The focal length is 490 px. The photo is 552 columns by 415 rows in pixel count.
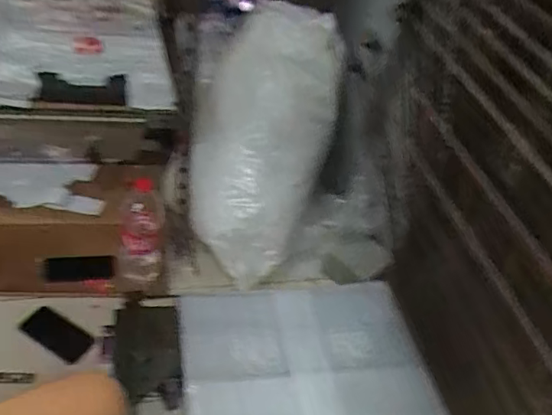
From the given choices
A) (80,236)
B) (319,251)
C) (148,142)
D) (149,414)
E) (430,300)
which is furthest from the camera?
(148,142)

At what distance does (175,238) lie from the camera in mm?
1279

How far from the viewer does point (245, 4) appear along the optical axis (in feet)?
6.253

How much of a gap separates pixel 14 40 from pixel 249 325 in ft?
2.688

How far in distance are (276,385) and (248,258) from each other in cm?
36.8

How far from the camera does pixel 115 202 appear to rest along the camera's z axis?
4.426 feet

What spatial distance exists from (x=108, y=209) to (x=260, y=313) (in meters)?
0.590

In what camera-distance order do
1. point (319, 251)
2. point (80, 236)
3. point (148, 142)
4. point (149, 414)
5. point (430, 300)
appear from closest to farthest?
point (149, 414) < point (430, 300) < point (80, 236) < point (319, 251) < point (148, 142)

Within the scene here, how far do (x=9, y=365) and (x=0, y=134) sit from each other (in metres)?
0.702

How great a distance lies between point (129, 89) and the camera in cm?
115.3

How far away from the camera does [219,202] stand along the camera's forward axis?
4.000 ft

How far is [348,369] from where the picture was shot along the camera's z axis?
0.989 metres

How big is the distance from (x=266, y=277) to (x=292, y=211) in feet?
0.603

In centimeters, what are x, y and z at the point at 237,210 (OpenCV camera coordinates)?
(-9.6, 0.9, 122.0)

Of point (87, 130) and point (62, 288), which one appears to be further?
point (87, 130)

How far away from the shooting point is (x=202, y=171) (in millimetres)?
1233

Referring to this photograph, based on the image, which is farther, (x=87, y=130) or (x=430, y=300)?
(x=87, y=130)

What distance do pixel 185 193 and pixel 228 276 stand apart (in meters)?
0.236

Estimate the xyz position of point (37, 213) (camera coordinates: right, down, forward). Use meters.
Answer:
(-0.653, 0.016, 1.338)

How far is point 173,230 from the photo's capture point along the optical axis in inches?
50.26

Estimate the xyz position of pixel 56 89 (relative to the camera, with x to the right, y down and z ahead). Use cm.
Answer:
(-45.6, -24.5, 101.5)

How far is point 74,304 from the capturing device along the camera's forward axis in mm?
1169

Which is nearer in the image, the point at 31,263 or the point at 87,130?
the point at 31,263
